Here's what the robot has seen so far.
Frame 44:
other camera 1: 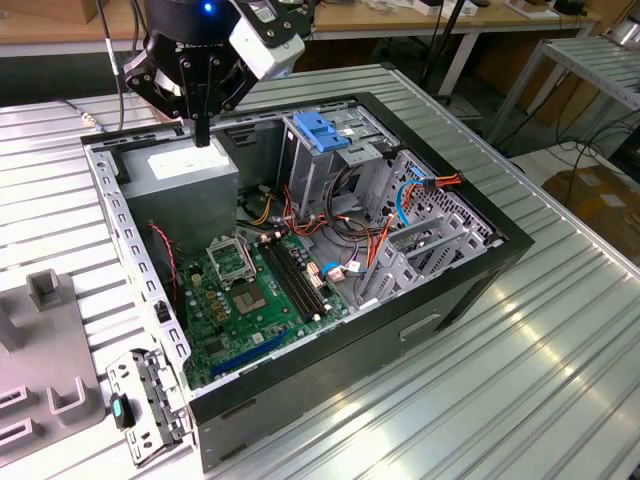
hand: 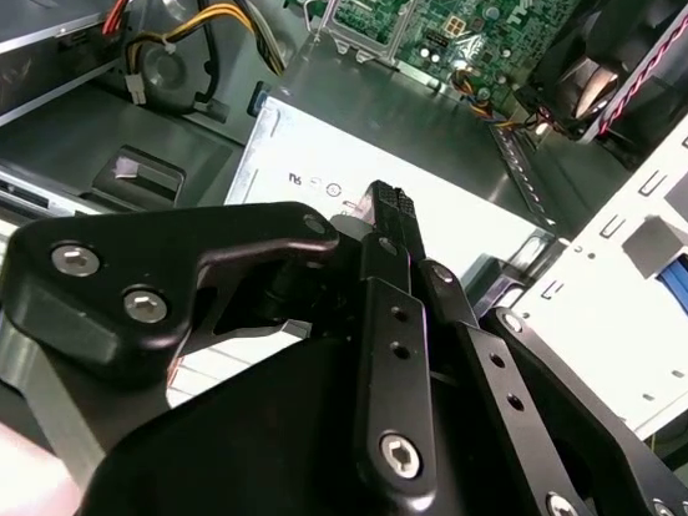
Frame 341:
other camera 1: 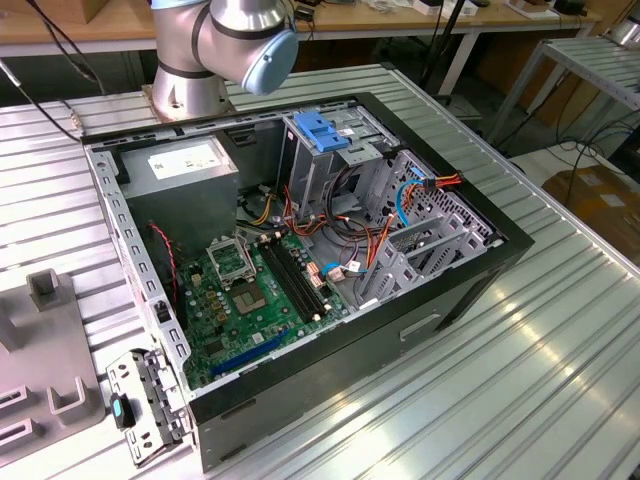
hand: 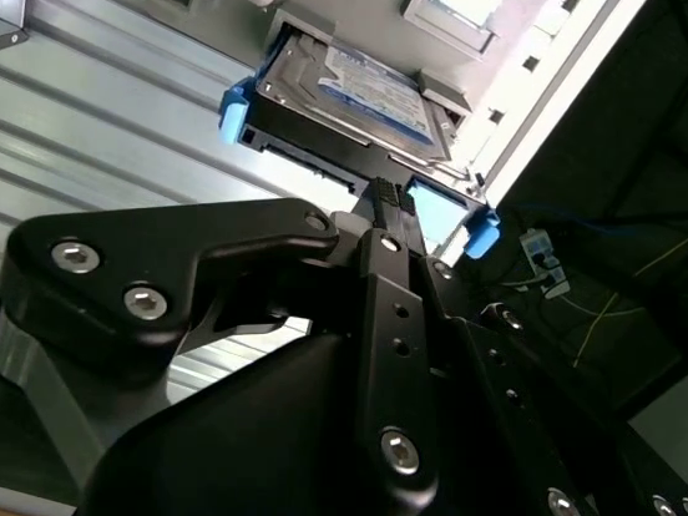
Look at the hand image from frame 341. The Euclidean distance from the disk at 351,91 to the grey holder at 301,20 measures 7.2 cm.
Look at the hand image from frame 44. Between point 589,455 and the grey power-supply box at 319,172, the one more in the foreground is point 589,455.
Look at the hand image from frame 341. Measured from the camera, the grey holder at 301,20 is 26.3 cm away.
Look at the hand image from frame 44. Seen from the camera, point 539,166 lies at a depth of 28.5 cm.
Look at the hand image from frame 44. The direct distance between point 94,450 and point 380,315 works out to 4.9 cm.
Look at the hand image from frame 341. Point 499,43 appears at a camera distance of 29.7 cm.
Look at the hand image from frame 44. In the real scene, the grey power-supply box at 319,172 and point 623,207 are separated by 12.3 cm, point to point.
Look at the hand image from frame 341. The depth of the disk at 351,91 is 22.3 cm.
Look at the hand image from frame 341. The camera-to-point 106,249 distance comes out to 7.7 cm.
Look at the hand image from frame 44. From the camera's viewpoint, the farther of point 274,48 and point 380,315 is point 274,48.
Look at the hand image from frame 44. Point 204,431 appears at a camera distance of 6.5 cm.
